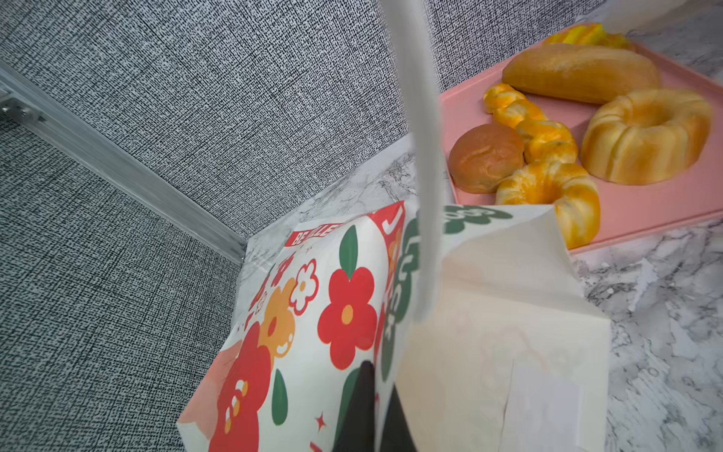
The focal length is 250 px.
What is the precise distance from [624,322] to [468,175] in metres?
0.196

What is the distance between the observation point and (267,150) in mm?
514

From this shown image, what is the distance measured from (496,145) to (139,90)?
1.800 feet

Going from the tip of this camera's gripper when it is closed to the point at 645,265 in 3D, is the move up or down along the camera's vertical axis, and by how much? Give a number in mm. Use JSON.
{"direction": "up", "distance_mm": 25}

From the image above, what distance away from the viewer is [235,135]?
1.588 feet

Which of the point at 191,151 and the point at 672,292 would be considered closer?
the point at 672,292

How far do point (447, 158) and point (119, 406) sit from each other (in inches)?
21.71

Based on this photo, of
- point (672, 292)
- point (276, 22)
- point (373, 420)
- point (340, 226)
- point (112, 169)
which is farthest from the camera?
point (112, 169)

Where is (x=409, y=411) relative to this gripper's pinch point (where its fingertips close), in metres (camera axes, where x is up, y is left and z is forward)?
(-0.031, -0.018, 0.029)

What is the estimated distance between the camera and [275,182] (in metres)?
0.556

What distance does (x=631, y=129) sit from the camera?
23.2cm

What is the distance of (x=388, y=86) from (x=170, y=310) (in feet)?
1.793

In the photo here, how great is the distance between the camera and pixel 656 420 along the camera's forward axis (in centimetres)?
16.7

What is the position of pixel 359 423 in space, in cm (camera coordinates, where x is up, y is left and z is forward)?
(-4.4, 0.3, 6.2)

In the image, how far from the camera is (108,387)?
32.4cm

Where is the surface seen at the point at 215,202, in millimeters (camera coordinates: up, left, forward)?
(63, 347, 556)

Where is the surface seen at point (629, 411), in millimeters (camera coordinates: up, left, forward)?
(-116, -178, 175)

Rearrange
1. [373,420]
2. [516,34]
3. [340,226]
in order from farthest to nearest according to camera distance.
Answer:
[516,34], [340,226], [373,420]

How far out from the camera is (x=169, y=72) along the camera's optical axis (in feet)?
1.317

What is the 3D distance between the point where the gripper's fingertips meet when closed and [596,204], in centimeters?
24.6

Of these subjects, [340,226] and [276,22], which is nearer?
[340,226]

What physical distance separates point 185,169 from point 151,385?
0.355m

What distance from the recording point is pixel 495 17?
45.1 centimetres

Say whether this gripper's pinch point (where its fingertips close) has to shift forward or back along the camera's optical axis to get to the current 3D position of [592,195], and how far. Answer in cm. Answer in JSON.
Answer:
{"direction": "forward", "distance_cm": 12.7}

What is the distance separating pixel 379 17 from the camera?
1.384ft

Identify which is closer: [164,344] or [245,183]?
[164,344]

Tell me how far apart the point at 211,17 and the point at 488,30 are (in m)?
0.463
